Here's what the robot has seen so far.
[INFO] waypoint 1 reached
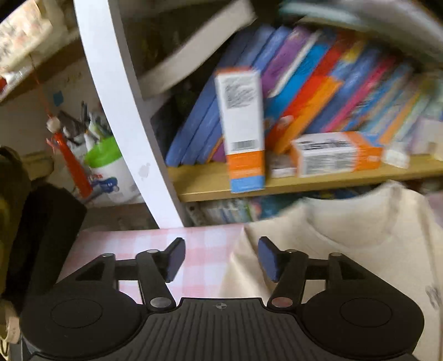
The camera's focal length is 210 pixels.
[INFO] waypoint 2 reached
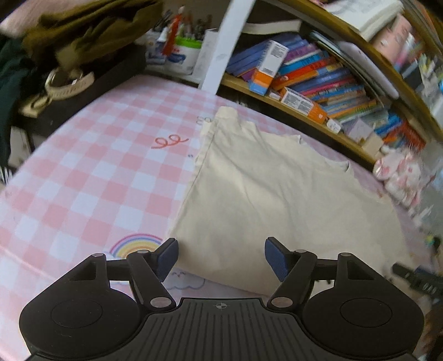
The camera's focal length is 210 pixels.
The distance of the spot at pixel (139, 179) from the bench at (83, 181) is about 6.9 cm.
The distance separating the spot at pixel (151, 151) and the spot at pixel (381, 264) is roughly 42.6 cm.
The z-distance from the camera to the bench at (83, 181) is 19.6 cm.
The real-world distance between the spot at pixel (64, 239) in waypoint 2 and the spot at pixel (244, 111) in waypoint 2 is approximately 44.7 cm.
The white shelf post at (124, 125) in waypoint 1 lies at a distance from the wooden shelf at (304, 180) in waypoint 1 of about 23.0 cm.
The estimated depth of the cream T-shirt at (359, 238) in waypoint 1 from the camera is 21.1 cm.
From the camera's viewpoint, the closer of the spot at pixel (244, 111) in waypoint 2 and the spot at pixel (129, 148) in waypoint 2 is the spot at pixel (129, 148) in waypoint 2.
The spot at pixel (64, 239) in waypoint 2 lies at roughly 14.8 cm from the camera.
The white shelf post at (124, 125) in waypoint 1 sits 18.6 cm from the camera.
